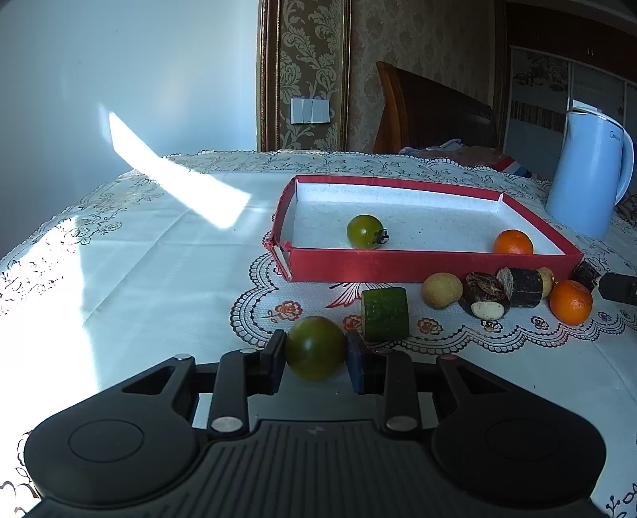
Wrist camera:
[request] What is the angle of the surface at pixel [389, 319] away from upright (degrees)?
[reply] 19
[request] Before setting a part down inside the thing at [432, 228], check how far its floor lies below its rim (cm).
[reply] 3.1
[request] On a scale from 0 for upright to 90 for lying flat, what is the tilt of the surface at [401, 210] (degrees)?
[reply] 86
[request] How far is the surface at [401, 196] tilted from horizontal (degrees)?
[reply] 75
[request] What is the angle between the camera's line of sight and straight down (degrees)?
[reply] 59
